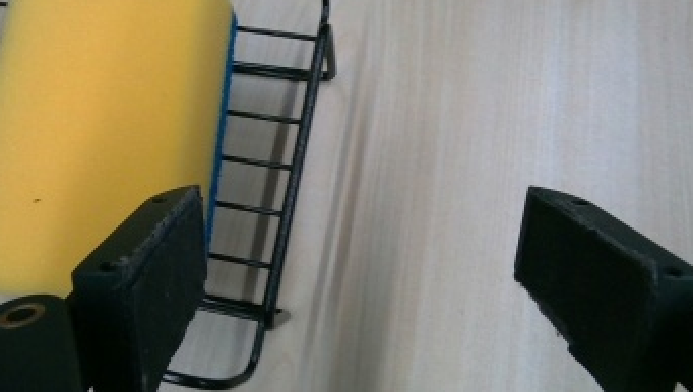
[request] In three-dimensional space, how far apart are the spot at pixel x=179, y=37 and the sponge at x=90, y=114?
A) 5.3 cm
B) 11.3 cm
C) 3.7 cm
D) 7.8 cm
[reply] C)
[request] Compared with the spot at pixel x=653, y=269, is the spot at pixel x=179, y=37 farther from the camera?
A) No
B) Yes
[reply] B)
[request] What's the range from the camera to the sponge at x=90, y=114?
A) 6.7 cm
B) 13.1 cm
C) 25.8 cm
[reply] B)
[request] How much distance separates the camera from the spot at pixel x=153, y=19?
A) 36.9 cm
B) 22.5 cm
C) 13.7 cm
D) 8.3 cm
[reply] C)
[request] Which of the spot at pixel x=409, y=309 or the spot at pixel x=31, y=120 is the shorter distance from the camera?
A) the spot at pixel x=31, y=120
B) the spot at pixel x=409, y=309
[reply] A)
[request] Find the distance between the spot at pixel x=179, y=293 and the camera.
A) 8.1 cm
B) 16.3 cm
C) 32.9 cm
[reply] A)
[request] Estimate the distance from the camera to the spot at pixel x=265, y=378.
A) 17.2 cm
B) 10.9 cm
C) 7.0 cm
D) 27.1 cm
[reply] A)
